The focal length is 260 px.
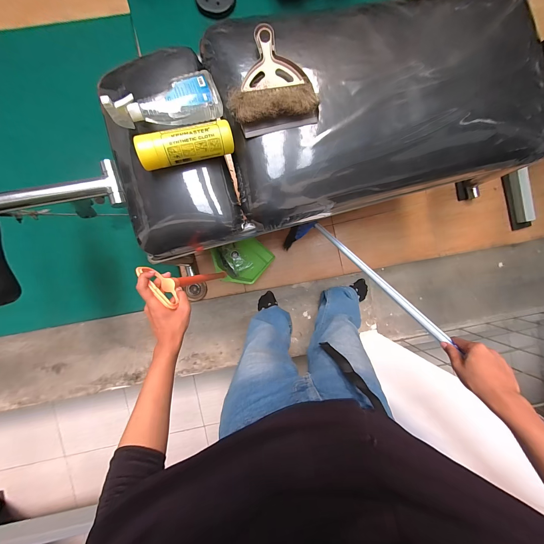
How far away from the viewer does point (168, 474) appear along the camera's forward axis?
283mm

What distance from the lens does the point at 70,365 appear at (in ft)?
3.898

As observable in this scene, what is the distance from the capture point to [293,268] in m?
1.294

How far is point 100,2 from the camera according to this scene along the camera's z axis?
1212 mm

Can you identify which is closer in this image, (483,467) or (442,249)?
(483,467)

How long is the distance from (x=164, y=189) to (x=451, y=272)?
1297 mm

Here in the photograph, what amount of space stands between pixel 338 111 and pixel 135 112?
425mm

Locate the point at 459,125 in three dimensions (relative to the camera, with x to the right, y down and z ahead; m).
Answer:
(0.449, -0.352, 0.613)

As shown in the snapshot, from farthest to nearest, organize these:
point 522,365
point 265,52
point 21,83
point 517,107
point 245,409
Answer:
point 522,365 > point 21,83 > point 517,107 > point 265,52 > point 245,409

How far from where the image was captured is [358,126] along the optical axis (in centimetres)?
57.0

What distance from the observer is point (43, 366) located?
1.173 metres

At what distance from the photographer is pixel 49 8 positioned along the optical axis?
1169 millimetres

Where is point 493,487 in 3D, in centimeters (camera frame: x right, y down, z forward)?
(24.5, 23.9, 28.4)

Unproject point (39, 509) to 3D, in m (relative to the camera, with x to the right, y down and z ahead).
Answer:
(-1.322, 1.351, 1.454)

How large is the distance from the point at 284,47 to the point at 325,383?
69.1 centimetres

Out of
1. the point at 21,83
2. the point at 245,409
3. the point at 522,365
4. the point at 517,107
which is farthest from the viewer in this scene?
the point at 522,365

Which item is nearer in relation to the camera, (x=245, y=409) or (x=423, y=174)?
(x=245, y=409)

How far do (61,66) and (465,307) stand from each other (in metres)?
2.257

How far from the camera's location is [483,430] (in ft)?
1.660

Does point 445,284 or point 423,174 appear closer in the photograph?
point 423,174

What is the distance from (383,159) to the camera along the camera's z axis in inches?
23.49

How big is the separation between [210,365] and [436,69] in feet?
4.147

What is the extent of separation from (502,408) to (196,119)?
735 mm
